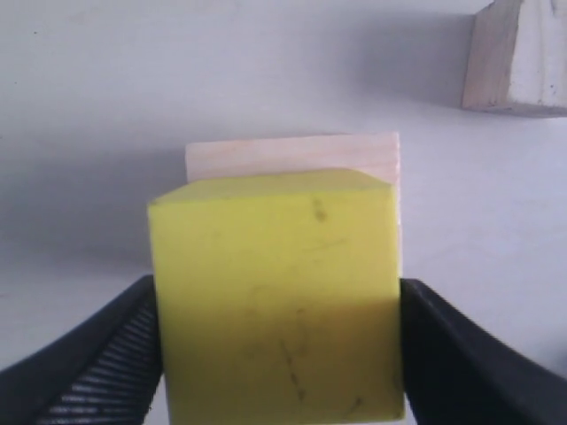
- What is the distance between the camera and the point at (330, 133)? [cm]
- 24.1 centimeters
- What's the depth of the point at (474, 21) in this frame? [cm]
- 23.4 centimeters
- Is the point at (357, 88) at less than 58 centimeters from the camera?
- yes
